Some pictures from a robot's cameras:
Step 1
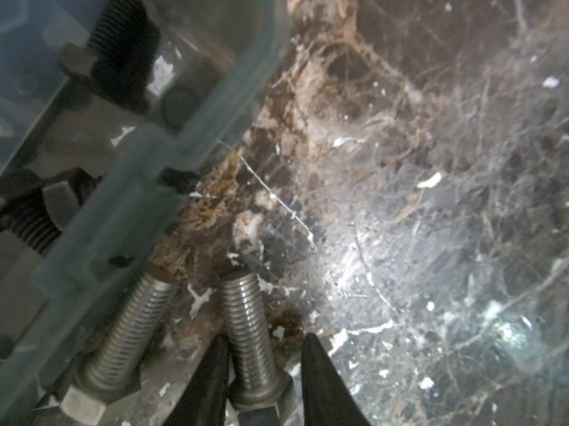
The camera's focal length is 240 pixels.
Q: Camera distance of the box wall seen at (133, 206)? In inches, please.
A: Estimated at 1.9 inches.
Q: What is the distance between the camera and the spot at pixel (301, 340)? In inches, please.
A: I'd say 4.1 inches.
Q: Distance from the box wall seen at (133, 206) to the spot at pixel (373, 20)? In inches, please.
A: Close to 4.1 inches.
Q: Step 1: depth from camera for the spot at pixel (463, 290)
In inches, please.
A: 4.3 inches, roughly.
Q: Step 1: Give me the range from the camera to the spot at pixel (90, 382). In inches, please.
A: Somewhere near 3.1 inches.
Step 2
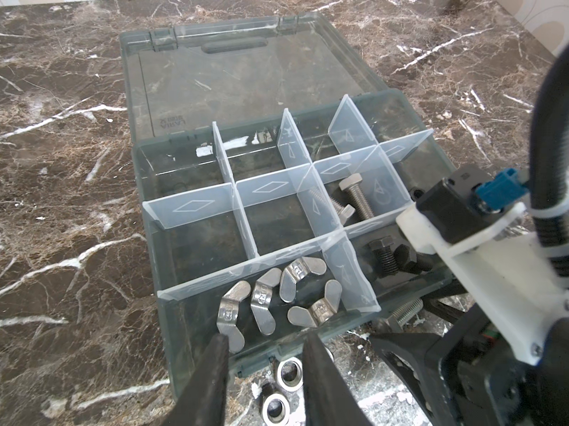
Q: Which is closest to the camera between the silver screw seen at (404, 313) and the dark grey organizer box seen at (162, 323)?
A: The dark grey organizer box is closer to the camera.
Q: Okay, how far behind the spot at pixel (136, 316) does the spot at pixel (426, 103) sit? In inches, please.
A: 6.7 inches farther.
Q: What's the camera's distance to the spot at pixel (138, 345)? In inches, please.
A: Around 7.5 inches.
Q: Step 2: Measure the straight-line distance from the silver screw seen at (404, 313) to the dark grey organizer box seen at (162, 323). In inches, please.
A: Straight line: 8.2 inches.
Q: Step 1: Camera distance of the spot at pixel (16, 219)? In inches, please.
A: I'd say 2.9 inches.
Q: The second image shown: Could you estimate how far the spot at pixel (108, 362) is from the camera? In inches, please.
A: About 7.2 inches.
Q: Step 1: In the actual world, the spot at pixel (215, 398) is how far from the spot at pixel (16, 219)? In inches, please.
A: Straight line: 3.3 inches.
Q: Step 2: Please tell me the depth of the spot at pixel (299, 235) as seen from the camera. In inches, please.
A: Roughly 9.9 inches.
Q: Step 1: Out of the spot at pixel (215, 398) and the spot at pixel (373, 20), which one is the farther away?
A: That's the spot at pixel (373, 20).
